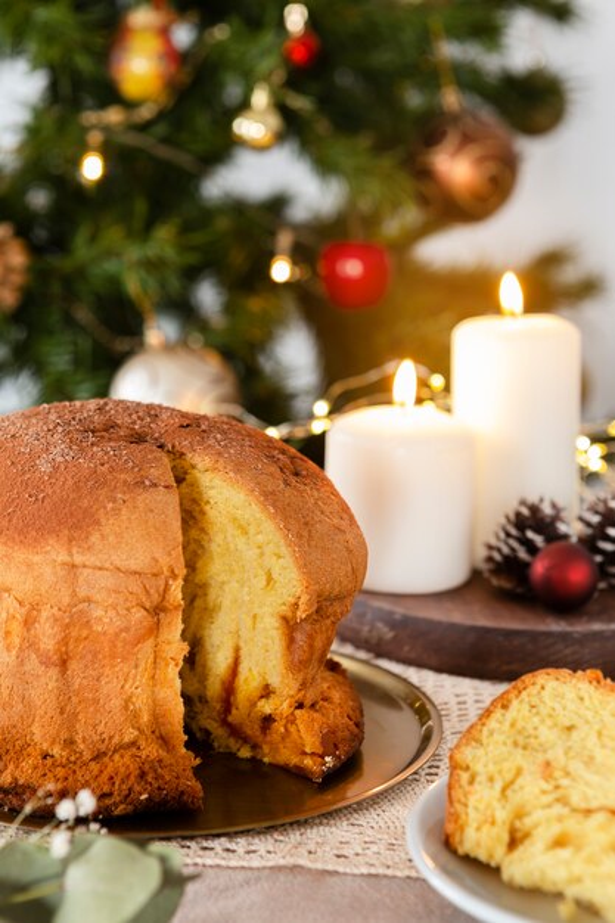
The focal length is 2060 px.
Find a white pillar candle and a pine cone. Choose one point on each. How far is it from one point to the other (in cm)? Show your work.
White pillar candle: pixel (516, 406), depth ~ 115.6 cm
Pine cone: pixel (522, 543), depth ~ 110.4 cm
Difference across the image ~ 7.5 cm
Depth difference = 115.6 - 110.4 = 5.2 cm
Distance = sqrt(difference across the image**2 + depth difference**2) = sqrt(7.5**2 + 5.2**2) = 9.1 cm
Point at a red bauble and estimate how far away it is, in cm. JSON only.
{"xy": [564, 575], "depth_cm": 107.0}
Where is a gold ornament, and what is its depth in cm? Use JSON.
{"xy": [177, 378], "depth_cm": 151.7}
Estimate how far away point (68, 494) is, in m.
0.873
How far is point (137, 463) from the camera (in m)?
0.893
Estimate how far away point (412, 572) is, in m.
1.113
